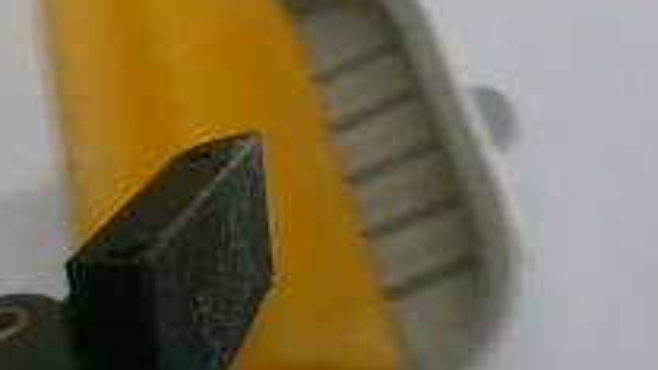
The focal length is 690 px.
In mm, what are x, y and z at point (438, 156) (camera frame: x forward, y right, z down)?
(182, 30, -8)

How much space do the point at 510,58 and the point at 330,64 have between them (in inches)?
3.28

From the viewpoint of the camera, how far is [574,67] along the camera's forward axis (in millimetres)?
248

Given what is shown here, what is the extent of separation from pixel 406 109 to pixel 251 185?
0.306ft

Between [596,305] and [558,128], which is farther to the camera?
[558,128]

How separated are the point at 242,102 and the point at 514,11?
0.453 feet

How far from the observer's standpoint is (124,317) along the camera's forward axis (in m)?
0.078

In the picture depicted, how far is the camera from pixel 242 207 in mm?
101

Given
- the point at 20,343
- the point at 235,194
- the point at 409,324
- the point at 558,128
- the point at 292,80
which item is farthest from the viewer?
the point at 558,128

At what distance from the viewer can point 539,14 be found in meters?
0.258

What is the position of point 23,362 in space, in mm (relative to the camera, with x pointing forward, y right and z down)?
(73, -29, 17)

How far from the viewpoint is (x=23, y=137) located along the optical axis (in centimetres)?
22.8

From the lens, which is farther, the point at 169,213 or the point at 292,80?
the point at 292,80

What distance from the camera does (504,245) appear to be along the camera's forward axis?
167 millimetres

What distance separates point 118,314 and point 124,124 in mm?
71

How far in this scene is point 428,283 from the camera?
0.561ft

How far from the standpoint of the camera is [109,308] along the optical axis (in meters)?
0.078
